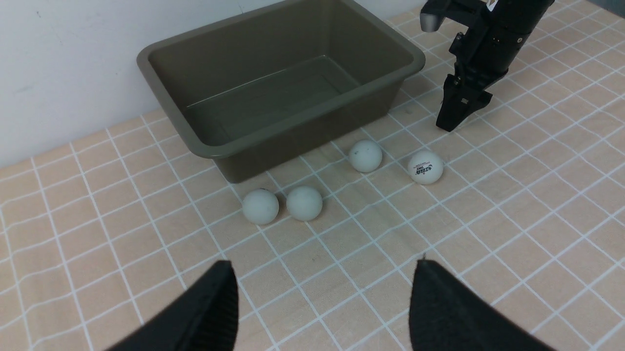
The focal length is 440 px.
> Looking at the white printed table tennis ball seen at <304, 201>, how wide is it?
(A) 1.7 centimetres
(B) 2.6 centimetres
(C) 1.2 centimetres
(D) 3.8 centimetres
D
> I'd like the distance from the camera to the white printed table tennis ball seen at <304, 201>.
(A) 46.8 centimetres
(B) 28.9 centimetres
A
